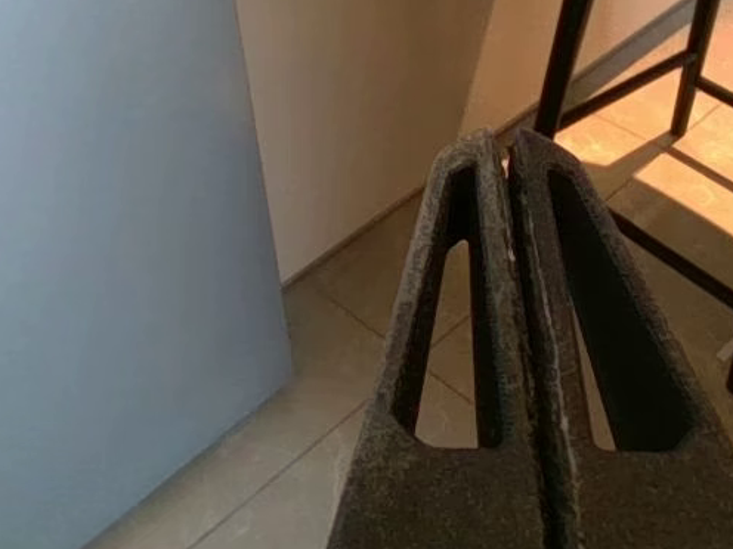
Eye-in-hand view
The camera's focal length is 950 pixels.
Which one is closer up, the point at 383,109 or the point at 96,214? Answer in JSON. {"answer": "point at 96,214"}
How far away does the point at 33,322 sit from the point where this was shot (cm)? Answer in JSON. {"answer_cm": 86.0}
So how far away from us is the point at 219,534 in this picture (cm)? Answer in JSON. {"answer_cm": 111.1}
